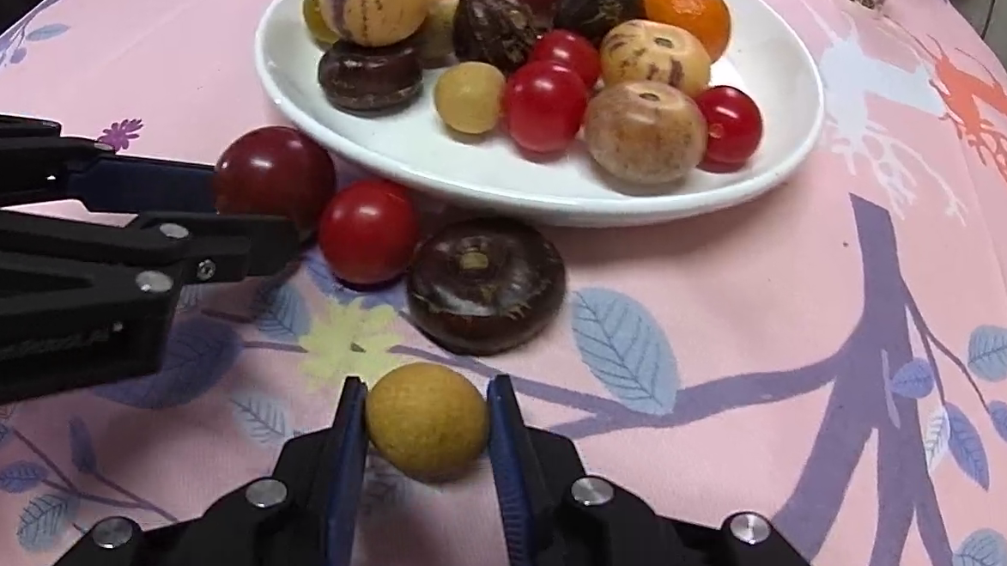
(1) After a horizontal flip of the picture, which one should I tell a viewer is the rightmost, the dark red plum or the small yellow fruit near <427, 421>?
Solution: the dark red plum
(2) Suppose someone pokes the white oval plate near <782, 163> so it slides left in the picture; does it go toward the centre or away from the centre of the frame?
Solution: toward the centre
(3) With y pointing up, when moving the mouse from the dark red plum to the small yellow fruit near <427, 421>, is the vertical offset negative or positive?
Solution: negative
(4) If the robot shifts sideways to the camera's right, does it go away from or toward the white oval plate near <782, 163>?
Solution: toward
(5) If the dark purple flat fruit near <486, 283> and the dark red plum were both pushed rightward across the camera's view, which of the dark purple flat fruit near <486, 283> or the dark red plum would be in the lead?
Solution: the dark purple flat fruit
